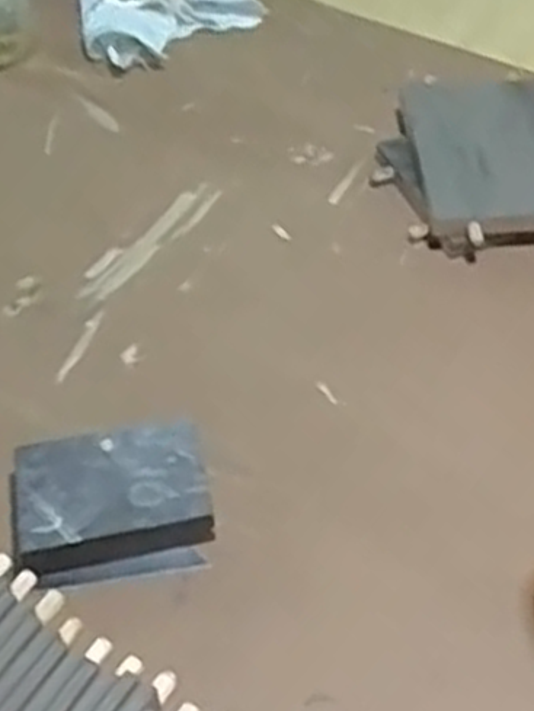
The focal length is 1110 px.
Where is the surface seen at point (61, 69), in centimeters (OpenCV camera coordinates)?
(-16.3, -22.9, 88.5)

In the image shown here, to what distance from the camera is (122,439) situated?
625 mm

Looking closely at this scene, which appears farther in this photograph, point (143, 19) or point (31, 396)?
point (143, 19)

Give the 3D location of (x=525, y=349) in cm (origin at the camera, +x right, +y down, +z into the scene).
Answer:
(16.1, -0.4, 68.0)

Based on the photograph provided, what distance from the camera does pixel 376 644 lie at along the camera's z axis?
56.4cm

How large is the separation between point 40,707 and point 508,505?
0.288 m

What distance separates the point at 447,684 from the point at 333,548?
0.093m

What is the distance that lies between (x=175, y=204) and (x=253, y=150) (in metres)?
0.083

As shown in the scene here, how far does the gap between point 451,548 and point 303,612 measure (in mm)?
87

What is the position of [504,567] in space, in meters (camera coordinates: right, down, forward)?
(0.126, 0.112, 0.587)

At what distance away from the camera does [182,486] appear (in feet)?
1.987

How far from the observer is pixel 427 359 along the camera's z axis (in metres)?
0.684

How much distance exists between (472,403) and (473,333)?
0.057 meters

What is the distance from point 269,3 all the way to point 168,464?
18.95 inches

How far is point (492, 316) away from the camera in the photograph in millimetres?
706

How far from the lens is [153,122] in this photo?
84.1 cm

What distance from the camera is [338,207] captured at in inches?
30.61

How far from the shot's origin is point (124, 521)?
594 millimetres

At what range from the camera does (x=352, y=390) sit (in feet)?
2.211
